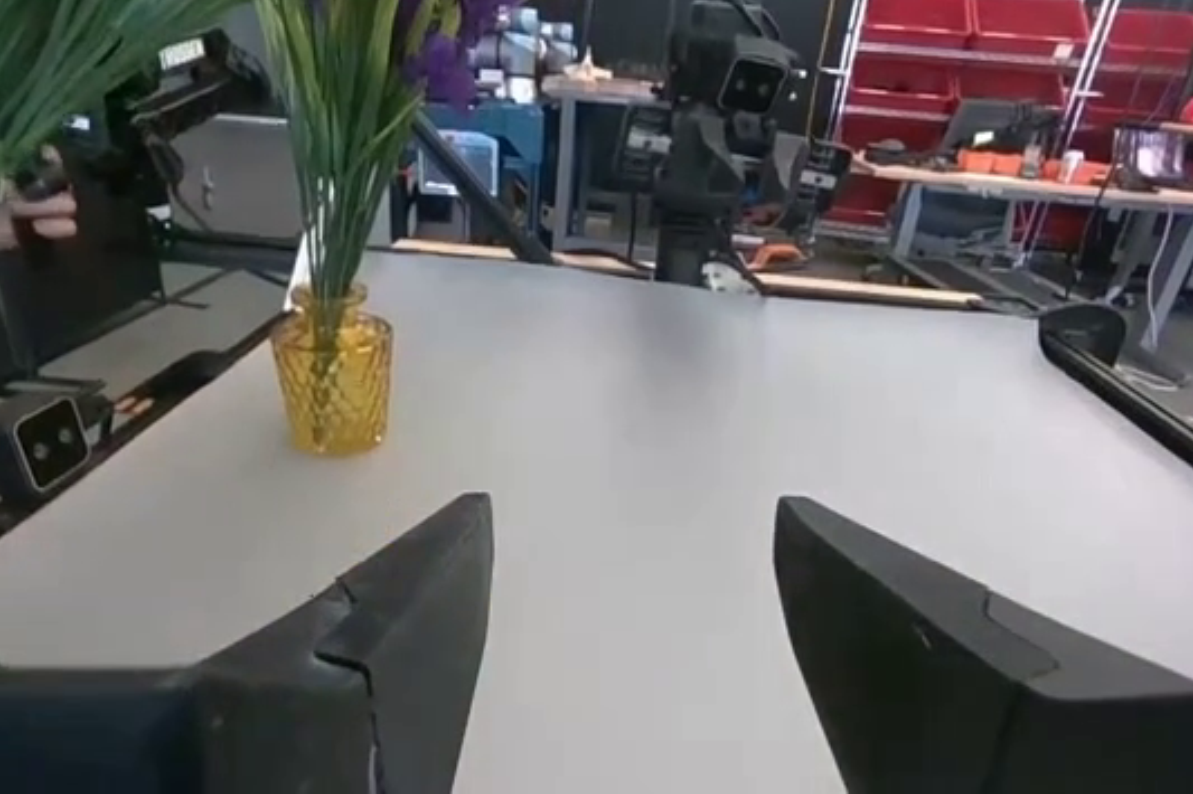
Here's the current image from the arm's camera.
Seen from the camera, the yellow vase @ (332, 338) lies at a depth of 43.4 centimeters.
The span of the yellow vase @ (332, 338) from edge to edge is 6.6 centimeters.
From one end to the other, the yellow vase @ (332, 338) is roughly 9.6 centimeters.
